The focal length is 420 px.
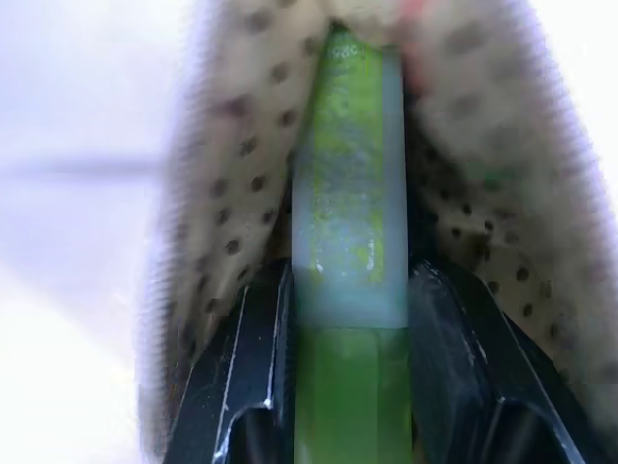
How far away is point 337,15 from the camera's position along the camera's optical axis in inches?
2.94

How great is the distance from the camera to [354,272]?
8.2 centimetres

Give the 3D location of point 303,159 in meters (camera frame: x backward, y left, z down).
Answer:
(-0.082, 0.001, -0.014)

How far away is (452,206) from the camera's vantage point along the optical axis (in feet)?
0.300

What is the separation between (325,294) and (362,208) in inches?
0.72

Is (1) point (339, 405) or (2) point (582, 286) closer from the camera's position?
(2) point (582, 286)

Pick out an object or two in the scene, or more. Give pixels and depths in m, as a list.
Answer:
- slim light-green marker (347,187): 0.082 m

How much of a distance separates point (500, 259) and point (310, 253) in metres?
0.039

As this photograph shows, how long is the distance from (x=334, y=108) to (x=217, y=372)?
0.052 metres

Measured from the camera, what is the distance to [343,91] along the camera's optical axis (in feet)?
0.263

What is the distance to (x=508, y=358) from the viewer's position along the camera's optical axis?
0.060m

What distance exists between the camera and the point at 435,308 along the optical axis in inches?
2.82

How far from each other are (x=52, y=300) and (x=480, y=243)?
0.398 ft

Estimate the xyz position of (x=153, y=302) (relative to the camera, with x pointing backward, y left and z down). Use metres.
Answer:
(-0.065, 0.024, 0.011)

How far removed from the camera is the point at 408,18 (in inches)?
2.73

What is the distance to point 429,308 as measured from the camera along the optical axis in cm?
7.3
